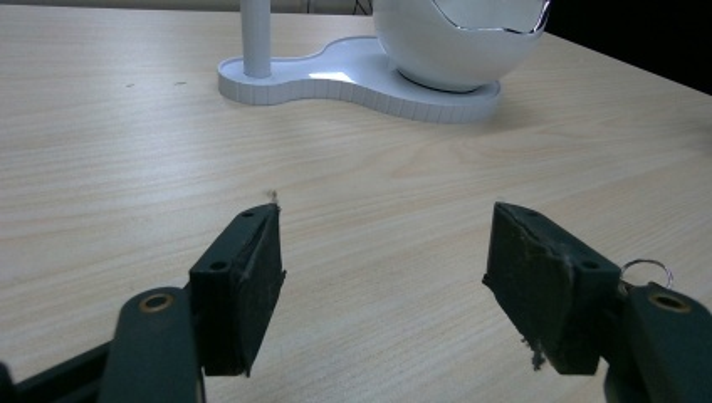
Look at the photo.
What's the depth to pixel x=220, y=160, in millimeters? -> 206 millimeters
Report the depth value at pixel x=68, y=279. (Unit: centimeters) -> 13.5 centimeters
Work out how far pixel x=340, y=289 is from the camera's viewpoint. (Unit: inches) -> 5.9 inches
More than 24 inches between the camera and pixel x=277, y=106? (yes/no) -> no
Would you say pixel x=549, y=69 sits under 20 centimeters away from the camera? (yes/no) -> no
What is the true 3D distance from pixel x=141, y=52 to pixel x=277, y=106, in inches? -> 5.6 inches
